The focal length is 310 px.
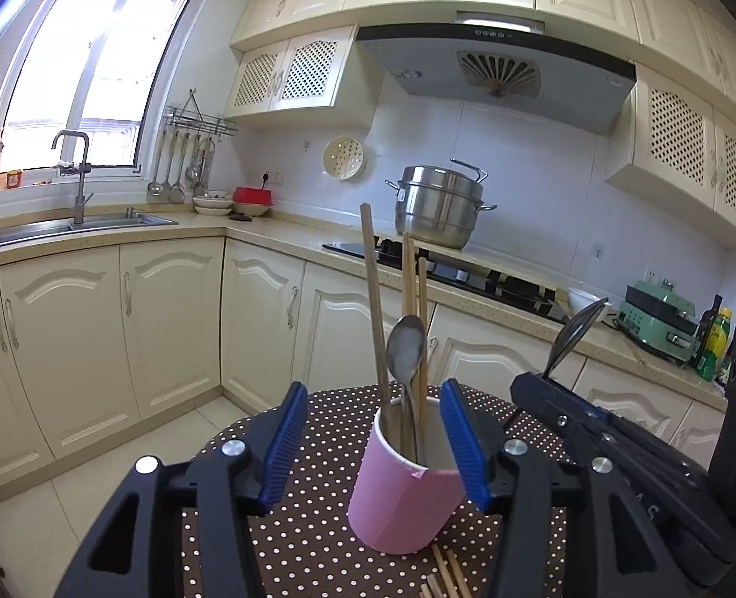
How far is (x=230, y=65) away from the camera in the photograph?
3.971 feet

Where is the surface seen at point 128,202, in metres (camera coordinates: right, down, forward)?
(-1.111, -0.460, 1.059)

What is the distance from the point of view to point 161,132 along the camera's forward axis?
107.3 centimetres

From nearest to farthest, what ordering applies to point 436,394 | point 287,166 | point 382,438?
point 382,438
point 436,394
point 287,166

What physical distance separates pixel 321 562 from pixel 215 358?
1.20 metres

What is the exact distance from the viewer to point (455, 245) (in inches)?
38.14

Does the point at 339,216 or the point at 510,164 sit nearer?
the point at 510,164

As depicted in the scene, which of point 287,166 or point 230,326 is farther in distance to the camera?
point 287,166

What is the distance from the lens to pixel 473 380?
2.408 ft

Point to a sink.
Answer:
(70,226)

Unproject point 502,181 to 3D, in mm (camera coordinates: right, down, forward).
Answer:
(549, -487, 1114)

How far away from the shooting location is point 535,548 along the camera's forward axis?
0.124 feet

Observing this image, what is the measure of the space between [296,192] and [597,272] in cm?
151.6

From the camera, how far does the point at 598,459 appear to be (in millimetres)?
59

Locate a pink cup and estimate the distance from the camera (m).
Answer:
[405, 496], 0.158 m

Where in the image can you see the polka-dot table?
(295, 551)

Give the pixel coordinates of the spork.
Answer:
[578, 331]

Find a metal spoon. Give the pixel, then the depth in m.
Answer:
(406, 349), 0.207 m

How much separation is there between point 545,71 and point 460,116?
1.679ft

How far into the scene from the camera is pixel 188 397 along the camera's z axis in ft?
3.55

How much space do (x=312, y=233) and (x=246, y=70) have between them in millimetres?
1074

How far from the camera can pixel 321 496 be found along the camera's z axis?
0.23 meters
